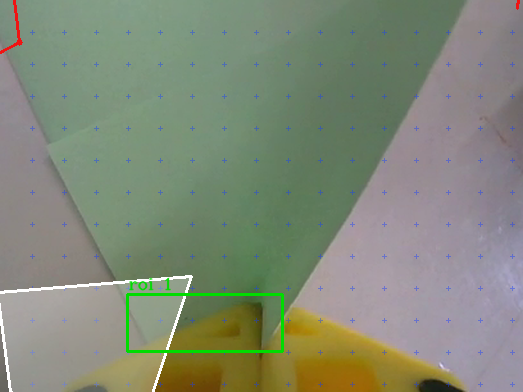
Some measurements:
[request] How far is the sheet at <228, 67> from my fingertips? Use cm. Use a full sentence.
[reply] The distance from the fingertips to the sheet at <228, 67> is 5.2cm.
